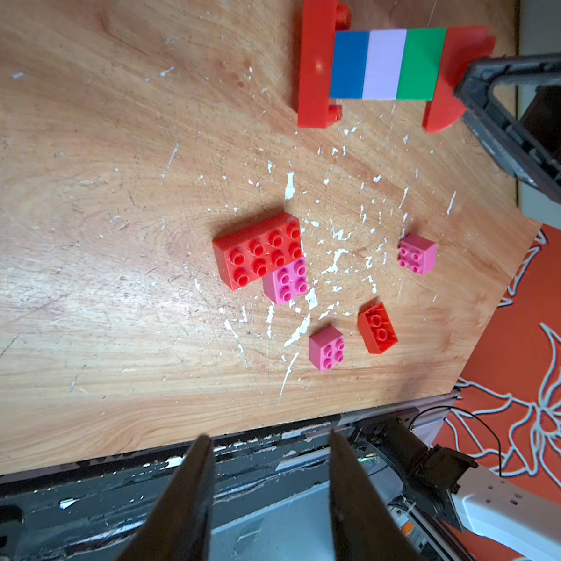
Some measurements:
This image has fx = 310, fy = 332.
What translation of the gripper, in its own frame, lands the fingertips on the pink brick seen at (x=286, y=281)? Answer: right by 1.6 cm, down by 2.8 cm, forward by 15.1 cm
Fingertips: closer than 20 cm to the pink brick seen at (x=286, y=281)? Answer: yep
